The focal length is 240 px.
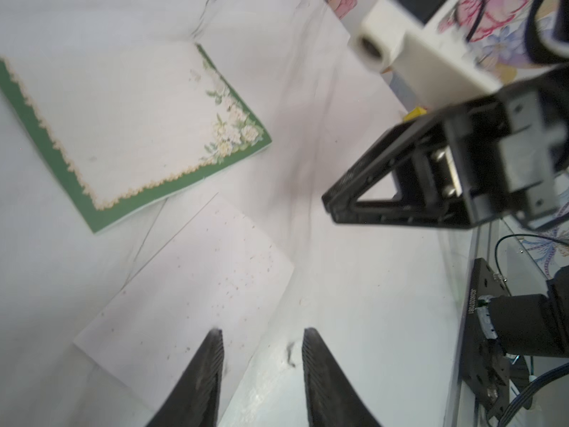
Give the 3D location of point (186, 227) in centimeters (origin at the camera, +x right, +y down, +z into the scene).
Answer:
(-7.2, 0.9, 16.8)

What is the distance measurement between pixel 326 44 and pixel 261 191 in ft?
1.075

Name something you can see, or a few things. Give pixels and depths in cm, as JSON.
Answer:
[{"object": "green-bordered floral lined sheet", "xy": [133, 121], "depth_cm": 17.2}]

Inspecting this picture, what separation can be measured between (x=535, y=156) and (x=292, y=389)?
0.187m

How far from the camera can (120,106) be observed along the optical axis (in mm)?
171

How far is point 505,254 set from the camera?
0.485 meters

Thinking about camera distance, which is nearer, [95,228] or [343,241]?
[95,228]

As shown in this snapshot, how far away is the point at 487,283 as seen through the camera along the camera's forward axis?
38.2 centimetres

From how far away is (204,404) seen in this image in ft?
0.230

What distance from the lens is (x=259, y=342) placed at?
0.170 meters

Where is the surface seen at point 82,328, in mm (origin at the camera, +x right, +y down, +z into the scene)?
(-107, 57, 119)

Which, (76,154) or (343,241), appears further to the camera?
(343,241)

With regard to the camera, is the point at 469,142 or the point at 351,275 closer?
the point at 469,142

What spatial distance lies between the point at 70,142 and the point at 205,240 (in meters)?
0.106

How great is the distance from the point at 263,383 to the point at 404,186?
0.513ft

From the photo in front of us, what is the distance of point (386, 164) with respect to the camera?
0.164 metres

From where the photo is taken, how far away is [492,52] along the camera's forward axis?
1.465 feet

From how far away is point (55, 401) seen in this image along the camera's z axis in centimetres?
10.6
